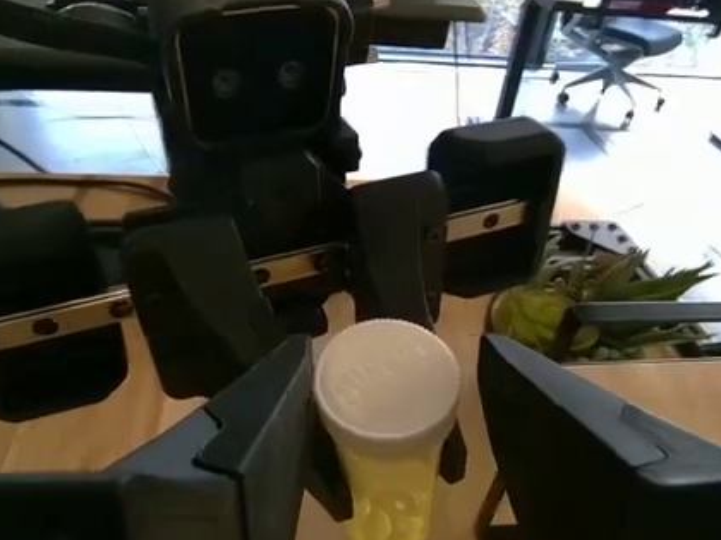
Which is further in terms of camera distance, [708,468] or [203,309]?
[203,309]

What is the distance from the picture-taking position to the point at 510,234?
0.656 ft

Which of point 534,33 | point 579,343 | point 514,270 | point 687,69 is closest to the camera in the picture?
point 514,270

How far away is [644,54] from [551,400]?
3.57 meters

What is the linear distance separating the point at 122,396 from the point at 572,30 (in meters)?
3.47

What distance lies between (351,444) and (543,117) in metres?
3.24

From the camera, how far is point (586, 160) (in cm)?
268.5

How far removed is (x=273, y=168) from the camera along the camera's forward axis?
0.17 m

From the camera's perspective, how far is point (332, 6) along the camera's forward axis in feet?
0.48

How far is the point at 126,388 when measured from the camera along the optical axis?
37.9 cm

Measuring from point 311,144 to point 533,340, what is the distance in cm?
24.7

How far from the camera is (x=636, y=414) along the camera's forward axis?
0.07 m

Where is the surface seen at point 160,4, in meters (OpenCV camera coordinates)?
(-0.052, -0.070, 0.143)

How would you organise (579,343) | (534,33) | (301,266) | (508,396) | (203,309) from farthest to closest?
(534,33) > (579,343) > (301,266) > (203,309) > (508,396)

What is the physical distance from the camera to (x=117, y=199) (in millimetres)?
550

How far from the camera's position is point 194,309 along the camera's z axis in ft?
0.44

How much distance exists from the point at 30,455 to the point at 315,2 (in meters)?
0.32

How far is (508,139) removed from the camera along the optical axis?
0.605 ft

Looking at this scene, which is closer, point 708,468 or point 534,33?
point 708,468

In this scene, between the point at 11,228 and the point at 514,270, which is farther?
the point at 514,270

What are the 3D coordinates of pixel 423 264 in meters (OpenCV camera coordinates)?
(0.017, -0.001, 0.153)

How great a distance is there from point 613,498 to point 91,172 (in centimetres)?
64.2

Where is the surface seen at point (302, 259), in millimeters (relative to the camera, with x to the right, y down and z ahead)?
(-16, -3, 159)
